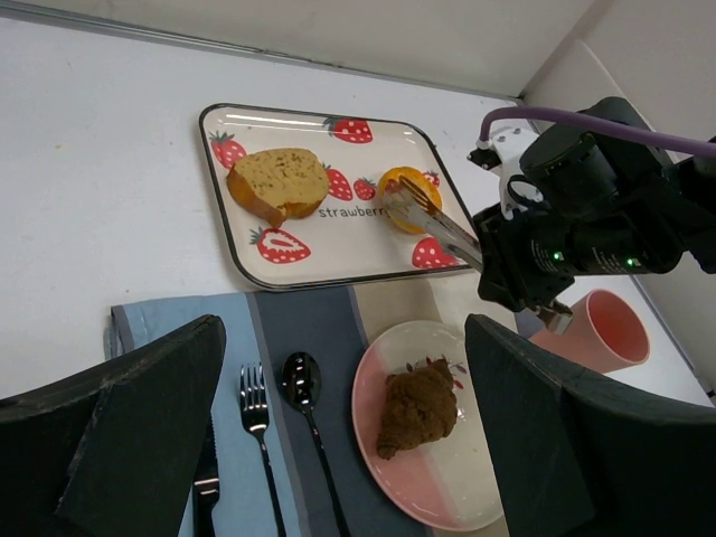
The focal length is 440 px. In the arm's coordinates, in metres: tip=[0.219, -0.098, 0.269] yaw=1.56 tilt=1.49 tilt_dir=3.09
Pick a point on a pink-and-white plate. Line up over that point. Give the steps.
Pink-and-white plate: at (441, 481)
Spot straight below the gripper: (222, 462)
Error right in the picture ~ 0.204 m
Error up in the picture ~ -0.003 m
Picture right, in the arm's axes = (cos(yaw), sin(yaw)) = (cos(1.56), sin(1.56)) = (0.011, 1.000)
Picture up, in the arm's axes = (-sin(yaw), cos(yaw)) = (-1.000, 0.011)
Move = error right * picture right + error up * picture up = 0.204 * (0.011, 1.000) + (-0.003) * (-1.000, 0.011) = (0.005, 0.204) m
Target = tip + move = (0.219, -0.098) + (0.005, 0.204) = (0.224, 0.106) m
Length of the move = sqrt(0.005**2 + 0.204**2) = 0.204 m
Lined up before moving (within 0.02 m)? 0.204 >= 0.02, so no
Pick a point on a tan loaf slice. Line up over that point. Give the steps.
Tan loaf slice: at (280, 185)
Spot straight below the gripper: (222, 462)
Error right in the picture ~ 0.012 m
Error up in the picture ~ 0.291 m
Picture right, in the arm's axes = (cos(yaw), sin(yaw)) = (cos(1.56), sin(1.56)) = (0.011, 1.000)
Picture up, in the arm's axes = (-sin(yaw), cos(yaw)) = (-1.000, 0.011)
Move = error right * picture right + error up * picture up = 0.012 * (0.011, 1.000) + 0.291 * (-1.000, 0.011) = (-0.291, 0.015) m
Target = tip + move = (0.219, -0.098) + (-0.291, 0.015) = (-0.072, -0.083) m
Length of the move = sqrt((-0.291)**2 + 0.015**2) = 0.291 m
Lined up before moving (within 0.02 m)? 0.291 >= 0.02, so no
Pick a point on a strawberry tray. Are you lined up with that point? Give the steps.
Strawberry tray: at (349, 243)
Spot straight below the gripper: (222, 462)
Error right in the picture ~ 0.108 m
Error up in the picture ~ 0.255 m
Picture right, in the arm's axes = (cos(yaw), sin(yaw)) = (cos(1.56), sin(1.56)) = (0.011, 1.000)
Picture up, in the arm's axes = (-sin(yaw), cos(yaw)) = (-1.000, 0.011)
Move = error right * picture right + error up * picture up = 0.108 * (0.011, 1.000) + 0.255 * (-1.000, 0.011) = (-0.254, 0.111) m
Target = tip + move = (0.219, -0.098) + (-0.254, 0.111) = (-0.035, 0.013) m
Length of the move = sqrt((-0.254)**2 + 0.111**2) = 0.277 m
Lined up (within 0.02 m)? 0.277 >= 0.02, so no
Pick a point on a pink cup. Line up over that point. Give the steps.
Pink cup: at (610, 351)
Spot straight below the gripper: (222, 462)
Error right in the picture ~ 0.341 m
Error up in the picture ~ 0.106 m
Picture right, in the arm's axes = (cos(yaw), sin(yaw)) = (cos(1.56), sin(1.56)) = (0.011, 1.000)
Picture up, in the arm's axes = (-sin(yaw), cos(yaw)) = (-1.000, 0.011)
Move = error right * picture right + error up * picture up = 0.341 * (0.011, 1.000) + 0.106 * (-1.000, 0.011) = (-0.102, 0.342) m
Target = tip + move = (0.219, -0.098) + (-0.102, 0.342) = (0.117, 0.244) m
Length of the move = sqrt((-0.102)**2 + 0.342**2) = 0.357 m
Lined up before moving (within 0.02 m)? 0.357 >= 0.02, so no
